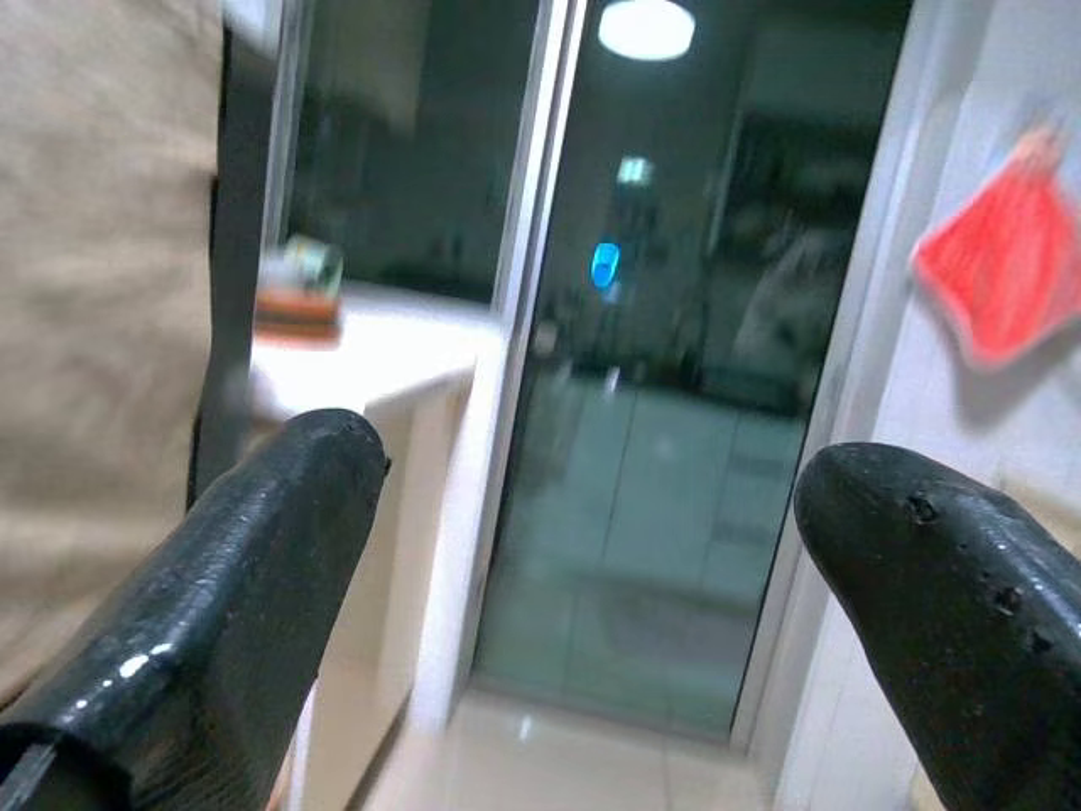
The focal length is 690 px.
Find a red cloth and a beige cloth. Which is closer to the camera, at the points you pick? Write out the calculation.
Red cloth: pixel (1000, 266), depth: about 96.3 cm
Beige cloth: pixel (107, 80), depth: about 40.7 cm
Comparison: 40.7 < 96.3
Answer: beige cloth
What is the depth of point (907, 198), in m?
1.096
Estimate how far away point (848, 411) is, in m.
1.191
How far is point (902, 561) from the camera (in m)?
0.078
